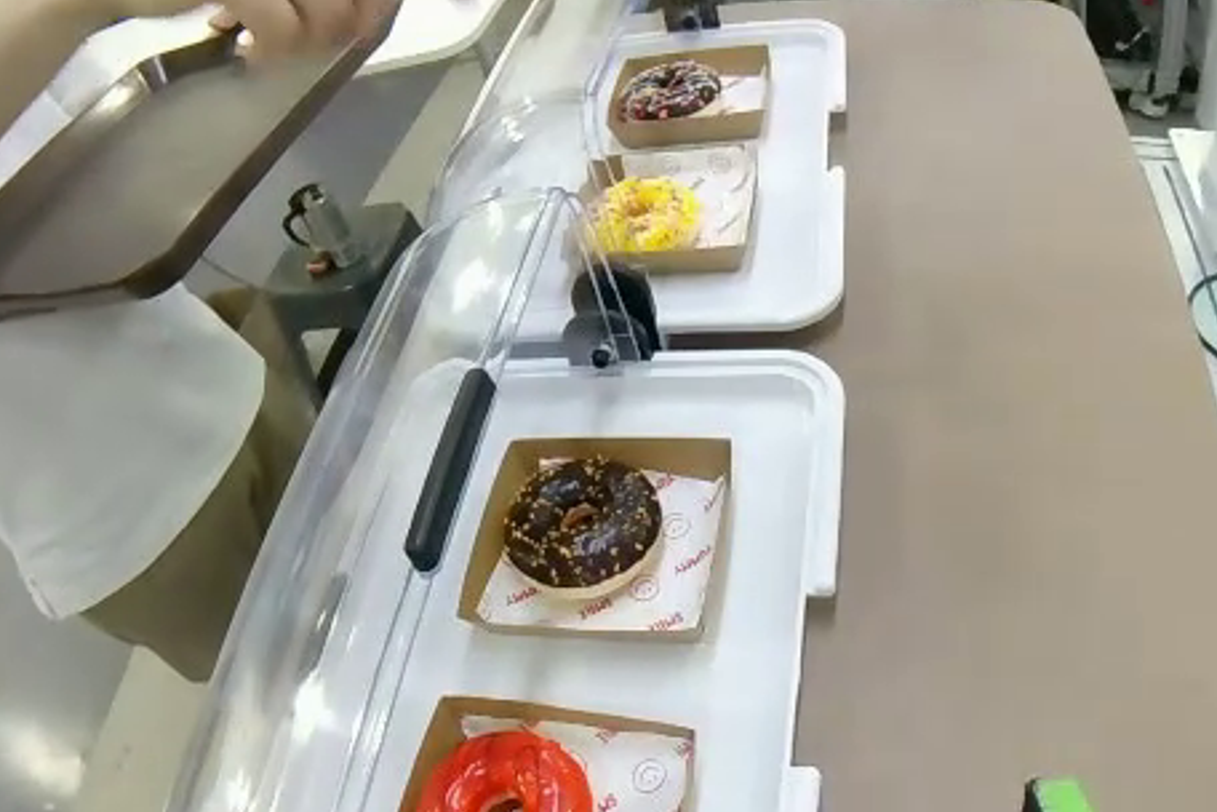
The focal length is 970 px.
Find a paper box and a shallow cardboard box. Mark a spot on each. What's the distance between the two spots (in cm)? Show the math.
Paper box: at (668, 602), depth ≈ 53.4 cm
Shallow cardboard box: at (705, 460), depth ≈ 57.3 cm
Gap across the image ≈ 8.5 cm
Depth gap = 57.3 - 53.4 = 3.9 cm
Straight-line distance = √(gap across the image² + depth gap²) = √(8.5² + 3.9²) = 9.4 cm
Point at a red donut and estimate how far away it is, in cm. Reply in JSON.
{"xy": [503, 770], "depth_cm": 45.8}
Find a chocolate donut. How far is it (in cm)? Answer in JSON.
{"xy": [585, 516], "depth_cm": 54.9}
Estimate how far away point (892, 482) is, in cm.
59.0
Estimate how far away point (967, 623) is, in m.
0.530
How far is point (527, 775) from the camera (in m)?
0.453
